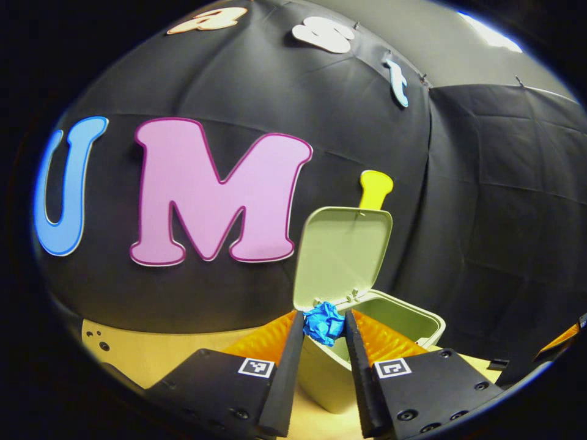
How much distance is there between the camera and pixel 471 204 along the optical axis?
0.576 meters

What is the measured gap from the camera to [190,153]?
0.298 metres

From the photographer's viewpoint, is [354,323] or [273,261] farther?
[273,261]

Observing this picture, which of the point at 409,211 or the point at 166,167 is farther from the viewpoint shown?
the point at 409,211

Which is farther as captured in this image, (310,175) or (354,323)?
(310,175)

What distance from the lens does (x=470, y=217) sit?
0.574 meters

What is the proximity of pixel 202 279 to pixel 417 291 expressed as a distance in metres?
0.848

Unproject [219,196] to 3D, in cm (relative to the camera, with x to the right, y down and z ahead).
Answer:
(-14.0, -5.0, 34.9)

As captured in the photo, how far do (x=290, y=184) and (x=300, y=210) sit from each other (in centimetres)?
7.3

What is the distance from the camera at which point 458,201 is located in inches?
24.73

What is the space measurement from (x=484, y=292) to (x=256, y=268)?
0.850m

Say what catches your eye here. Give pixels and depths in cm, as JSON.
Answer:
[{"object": "garbage bin", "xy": [414, 317], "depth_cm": 25.5}, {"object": "lid", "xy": [342, 253], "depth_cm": 30.2}, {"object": "crumpled paper", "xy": [323, 324], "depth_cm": 11.9}]

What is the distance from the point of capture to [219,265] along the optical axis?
386 mm

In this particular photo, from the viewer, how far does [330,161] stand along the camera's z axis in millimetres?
458

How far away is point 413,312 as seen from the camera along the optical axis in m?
0.259

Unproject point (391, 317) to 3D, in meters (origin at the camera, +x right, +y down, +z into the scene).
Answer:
(0.182, 0.216, 0.299)

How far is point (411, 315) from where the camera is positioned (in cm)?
26.2

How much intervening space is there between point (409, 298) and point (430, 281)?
0.449 ft
